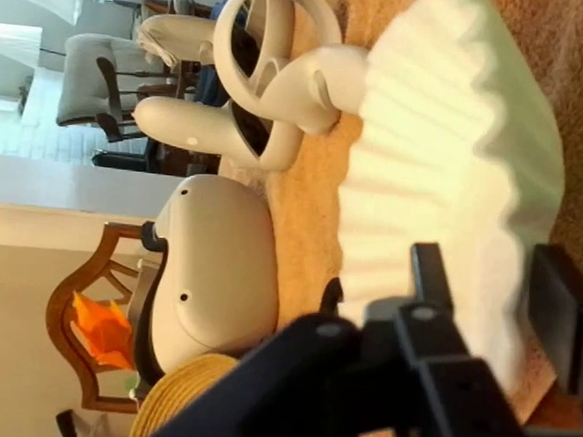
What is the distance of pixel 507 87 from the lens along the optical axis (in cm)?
19.5

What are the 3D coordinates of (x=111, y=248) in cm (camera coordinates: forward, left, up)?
(135.4, 35.9, -6.0)

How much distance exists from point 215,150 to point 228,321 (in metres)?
0.141

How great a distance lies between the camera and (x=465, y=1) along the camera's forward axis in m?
0.209

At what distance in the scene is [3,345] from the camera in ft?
5.825

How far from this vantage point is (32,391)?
1872 mm

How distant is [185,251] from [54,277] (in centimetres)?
130.9

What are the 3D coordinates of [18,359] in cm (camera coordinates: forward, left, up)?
(180.7, 71.5, -37.3)

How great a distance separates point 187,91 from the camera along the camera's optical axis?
11.002 ft

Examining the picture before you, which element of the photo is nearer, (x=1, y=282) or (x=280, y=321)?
(x=280, y=321)

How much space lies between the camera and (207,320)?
48.4 cm

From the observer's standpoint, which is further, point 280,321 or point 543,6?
point 280,321

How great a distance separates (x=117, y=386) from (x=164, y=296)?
103.4 cm

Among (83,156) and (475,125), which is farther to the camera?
(83,156)

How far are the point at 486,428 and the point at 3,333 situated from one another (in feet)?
6.088

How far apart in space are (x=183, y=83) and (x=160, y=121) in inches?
116.82

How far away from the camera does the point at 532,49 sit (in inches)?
10.15

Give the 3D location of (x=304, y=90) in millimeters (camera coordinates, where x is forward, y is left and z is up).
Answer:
(413, -9, 82)

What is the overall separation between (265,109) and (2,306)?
148.6cm

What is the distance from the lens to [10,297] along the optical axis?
1.709m

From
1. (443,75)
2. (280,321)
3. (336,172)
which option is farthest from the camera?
(280,321)

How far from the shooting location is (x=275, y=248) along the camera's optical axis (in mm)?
548

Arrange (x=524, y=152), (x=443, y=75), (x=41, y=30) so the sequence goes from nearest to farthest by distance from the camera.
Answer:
(x=524, y=152)
(x=443, y=75)
(x=41, y=30)
